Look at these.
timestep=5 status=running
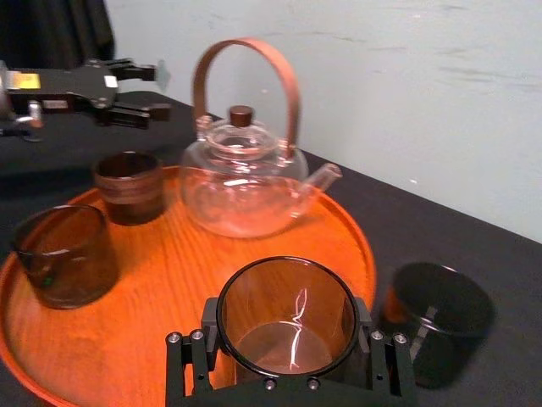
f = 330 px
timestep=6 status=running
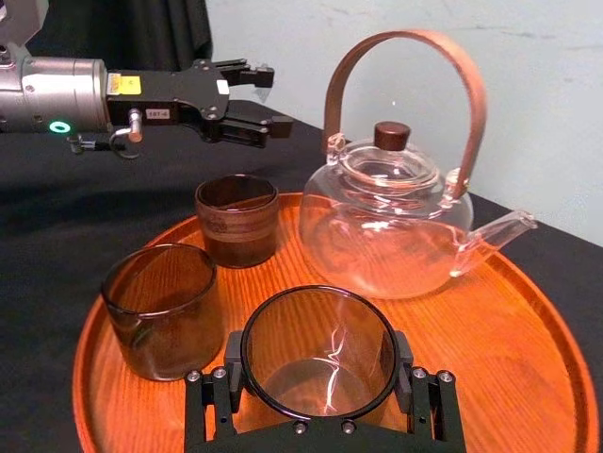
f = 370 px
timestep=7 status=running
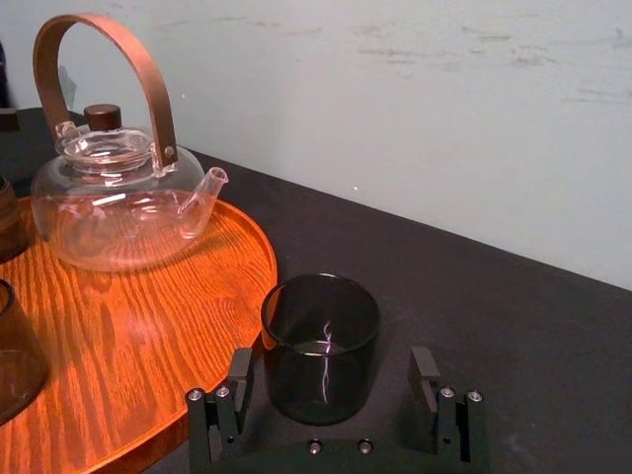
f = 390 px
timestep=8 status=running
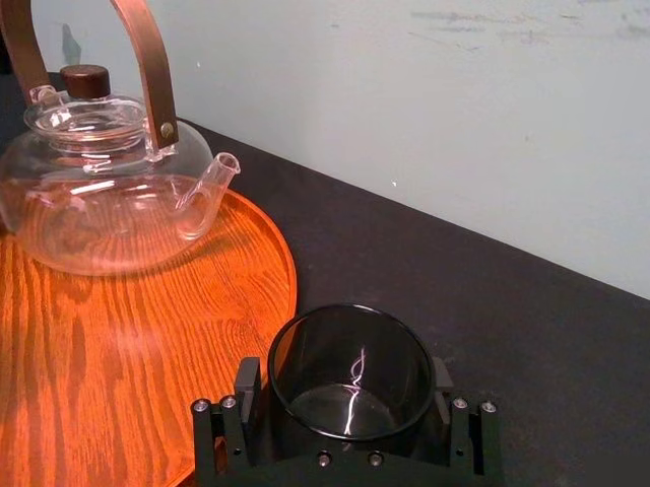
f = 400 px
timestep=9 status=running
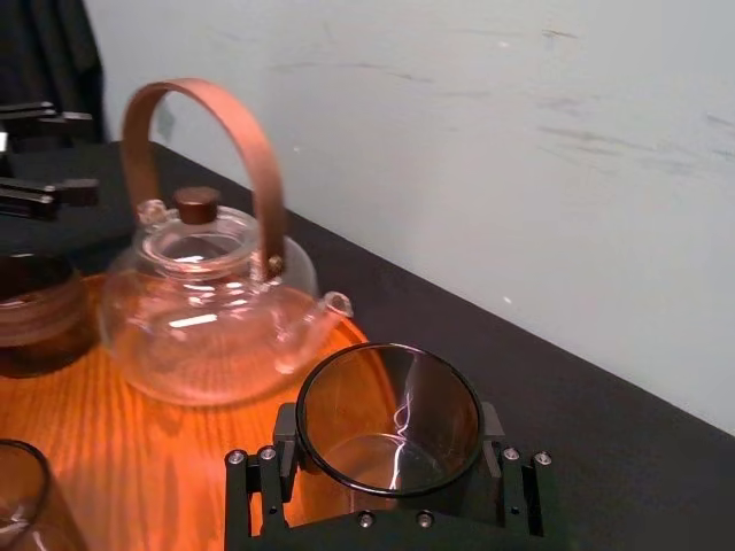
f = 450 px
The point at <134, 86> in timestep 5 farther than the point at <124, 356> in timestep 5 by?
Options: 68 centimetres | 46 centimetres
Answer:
68 centimetres
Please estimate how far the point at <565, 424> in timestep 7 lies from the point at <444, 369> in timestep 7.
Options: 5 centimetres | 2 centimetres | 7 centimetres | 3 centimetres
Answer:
7 centimetres
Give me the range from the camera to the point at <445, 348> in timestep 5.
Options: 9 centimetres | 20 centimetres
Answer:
20 centimetres
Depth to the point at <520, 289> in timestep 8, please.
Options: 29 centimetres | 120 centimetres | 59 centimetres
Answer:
29 centimetres
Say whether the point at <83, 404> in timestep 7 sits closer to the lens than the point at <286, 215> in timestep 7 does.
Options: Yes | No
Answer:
Yes
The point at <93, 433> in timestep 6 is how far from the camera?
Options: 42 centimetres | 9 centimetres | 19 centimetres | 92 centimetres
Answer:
19 centimetres
